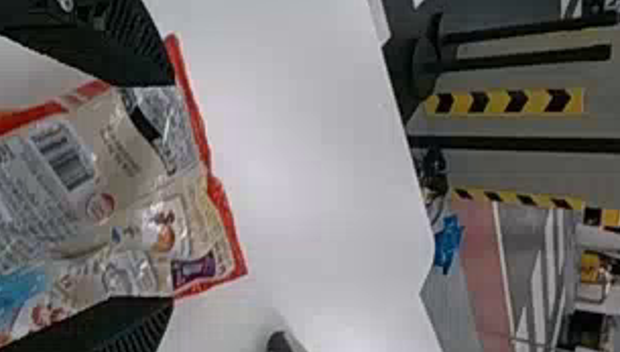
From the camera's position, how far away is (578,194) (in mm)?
2282

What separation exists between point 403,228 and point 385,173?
107 millimetres

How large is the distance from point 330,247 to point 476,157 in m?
2.227

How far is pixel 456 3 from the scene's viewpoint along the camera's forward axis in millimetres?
2790

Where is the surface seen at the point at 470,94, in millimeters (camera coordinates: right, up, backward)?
(855, 432, -2324)

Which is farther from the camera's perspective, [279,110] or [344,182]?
[344,182]

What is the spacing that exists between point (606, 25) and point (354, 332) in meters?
2.360

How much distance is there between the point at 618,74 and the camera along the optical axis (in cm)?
205.3

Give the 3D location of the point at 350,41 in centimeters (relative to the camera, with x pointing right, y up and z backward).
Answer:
(4.6, 15.1, -49.9)

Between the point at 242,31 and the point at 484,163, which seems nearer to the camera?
the point at 242,31

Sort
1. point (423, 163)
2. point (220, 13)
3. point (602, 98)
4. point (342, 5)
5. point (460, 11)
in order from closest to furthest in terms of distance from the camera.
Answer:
point (220, 13)
point (342, 5)
point (602, 98)
point (423, 163)
point (460, 11)

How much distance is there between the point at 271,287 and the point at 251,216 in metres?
0.078

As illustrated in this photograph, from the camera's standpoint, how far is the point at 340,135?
49.7cm

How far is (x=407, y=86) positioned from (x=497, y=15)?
5.728 feet

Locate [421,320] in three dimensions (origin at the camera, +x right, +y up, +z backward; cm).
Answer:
(21.7, -28.1, -83.6)

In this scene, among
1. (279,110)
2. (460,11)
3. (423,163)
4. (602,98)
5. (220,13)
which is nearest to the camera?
(220,13)

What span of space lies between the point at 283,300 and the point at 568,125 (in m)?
2.181

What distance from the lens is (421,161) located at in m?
2.489

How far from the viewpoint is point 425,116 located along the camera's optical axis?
251.1 centimetres

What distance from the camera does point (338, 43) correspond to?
0.481m

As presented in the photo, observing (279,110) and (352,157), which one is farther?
(352,157)

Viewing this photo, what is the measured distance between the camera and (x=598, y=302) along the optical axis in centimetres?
868.0

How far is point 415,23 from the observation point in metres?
2.338
